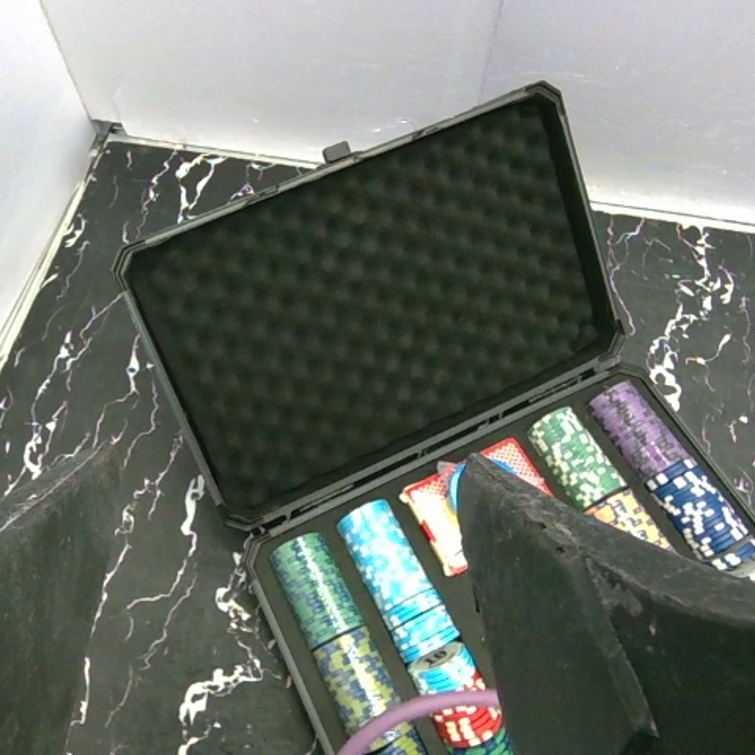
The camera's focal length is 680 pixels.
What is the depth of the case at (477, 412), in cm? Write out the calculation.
Physical span ≈ 31.8 cm
Endpoints: (234, 523), (619, 349)
Span in pixels = √((619 - 234)² + (523 - 349)²) = 422 px
Depth = focal length × physical span / span in pixels = 680 × 31.8 / 422 = 51.2 cm
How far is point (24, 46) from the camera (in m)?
0.606
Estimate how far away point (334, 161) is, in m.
0.451
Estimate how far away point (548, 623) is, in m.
0.098
